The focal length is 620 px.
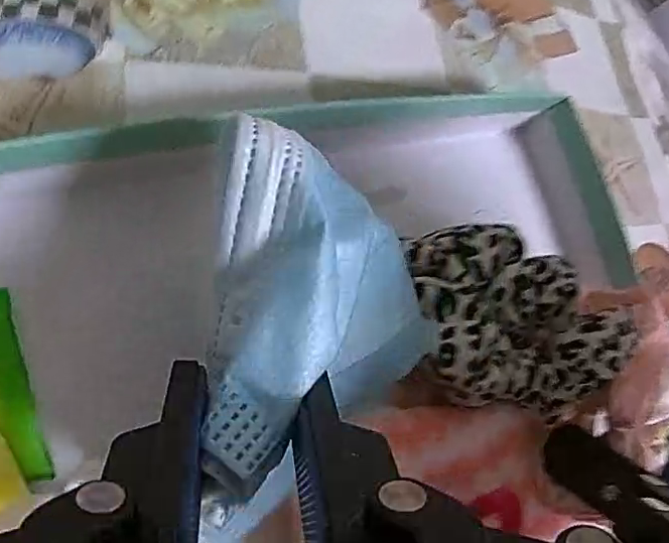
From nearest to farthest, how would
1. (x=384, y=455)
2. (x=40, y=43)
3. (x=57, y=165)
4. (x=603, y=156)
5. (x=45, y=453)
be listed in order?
(x=384, y=455), (x=45, y=453), (x=57, y=165), (x=40, y=43), (x=603, y=156)

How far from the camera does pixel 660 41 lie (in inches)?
13.94

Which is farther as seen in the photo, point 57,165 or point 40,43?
point 40,43

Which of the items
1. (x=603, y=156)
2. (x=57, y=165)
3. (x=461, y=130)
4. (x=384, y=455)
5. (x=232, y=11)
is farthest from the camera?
(x=603, y=156)

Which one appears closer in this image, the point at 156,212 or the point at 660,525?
the point at 660,525

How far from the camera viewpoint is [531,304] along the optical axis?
0.19 meters

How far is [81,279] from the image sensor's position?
15.9 centimetres

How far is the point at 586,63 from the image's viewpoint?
300 mm

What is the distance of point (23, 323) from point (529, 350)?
0.15 meters

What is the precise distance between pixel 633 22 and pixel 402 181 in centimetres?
24.7

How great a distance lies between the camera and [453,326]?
0.17 meters

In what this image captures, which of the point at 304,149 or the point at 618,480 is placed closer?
the point at 304,149

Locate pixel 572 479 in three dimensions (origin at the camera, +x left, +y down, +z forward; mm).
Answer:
(-77, 66, 179)

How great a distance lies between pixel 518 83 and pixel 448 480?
0.601 ft

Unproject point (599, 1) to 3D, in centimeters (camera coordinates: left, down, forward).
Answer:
(-16.6, -15.6, 32.3)

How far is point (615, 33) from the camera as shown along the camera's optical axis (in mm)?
324

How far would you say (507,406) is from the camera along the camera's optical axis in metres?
0.18

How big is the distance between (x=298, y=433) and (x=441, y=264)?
0.09 m

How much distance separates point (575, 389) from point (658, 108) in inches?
9.03

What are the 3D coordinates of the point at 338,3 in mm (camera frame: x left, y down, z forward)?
(-4, -105, 228)

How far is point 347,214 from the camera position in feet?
0.43

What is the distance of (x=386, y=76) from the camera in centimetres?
23.0
